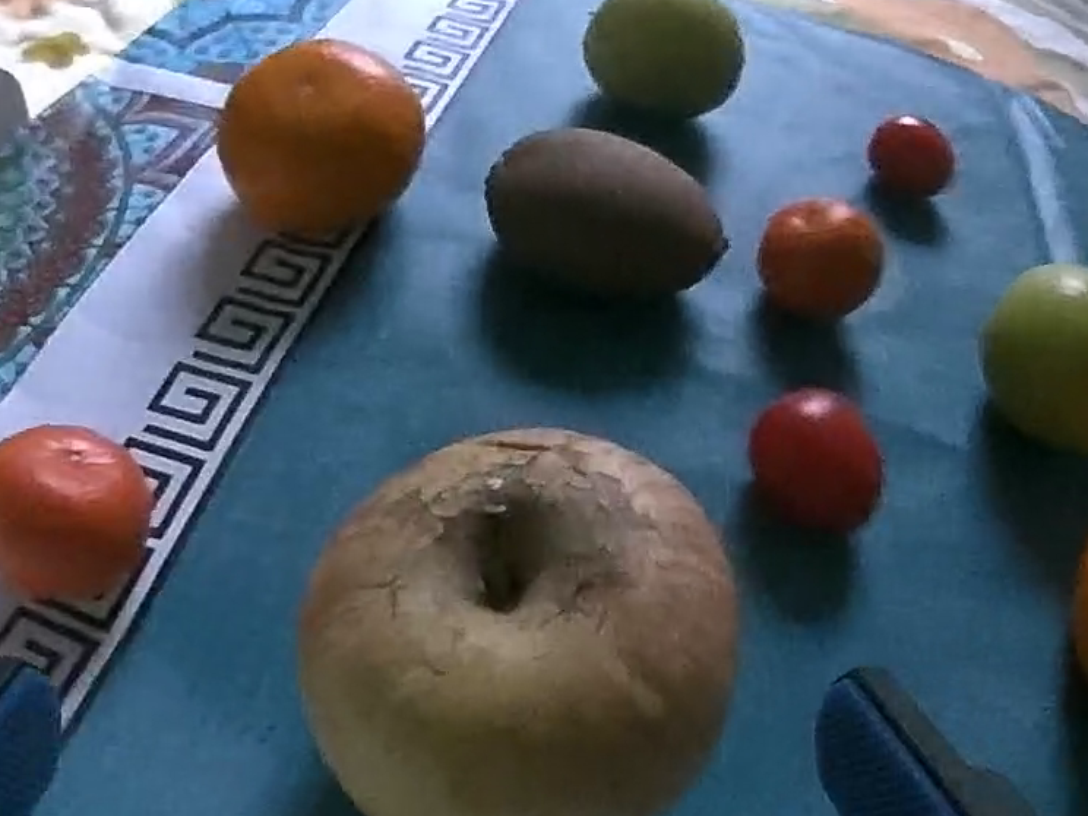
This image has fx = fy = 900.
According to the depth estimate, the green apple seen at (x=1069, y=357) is 7.5 in from the camera.
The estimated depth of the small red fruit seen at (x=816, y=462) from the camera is 7.4 in.
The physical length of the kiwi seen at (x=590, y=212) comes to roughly 2.5 in.
